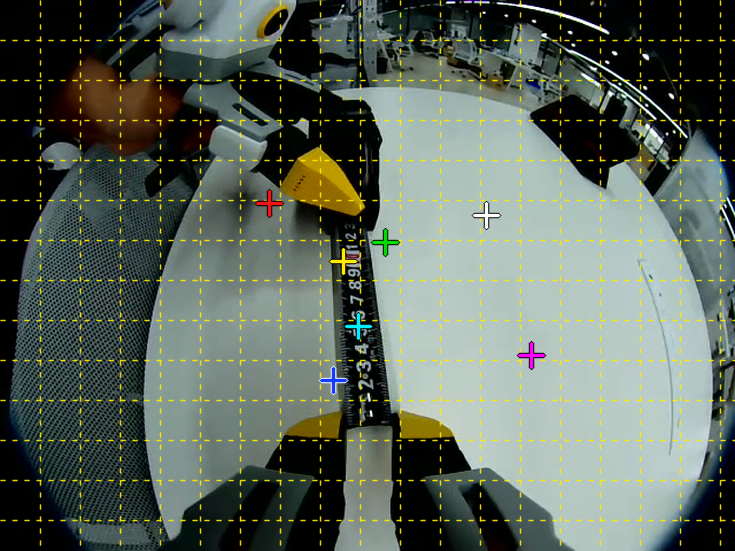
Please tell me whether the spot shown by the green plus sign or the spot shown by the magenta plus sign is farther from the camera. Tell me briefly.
Farther: the spot shown by the green plus sign

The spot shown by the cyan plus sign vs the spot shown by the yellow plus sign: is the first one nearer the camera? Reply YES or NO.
YES

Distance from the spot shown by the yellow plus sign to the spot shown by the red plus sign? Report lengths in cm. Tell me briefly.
My estimate is 11.4 centimeters.

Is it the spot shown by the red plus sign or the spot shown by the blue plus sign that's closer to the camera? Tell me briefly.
It looks like the spot shown by the blue plus sign is nearer.

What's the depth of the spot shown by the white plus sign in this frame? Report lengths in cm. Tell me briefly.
About 19.3 centimeters from the camera.

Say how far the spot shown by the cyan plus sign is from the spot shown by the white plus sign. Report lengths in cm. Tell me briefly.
Approximately 15.4 centimeters.

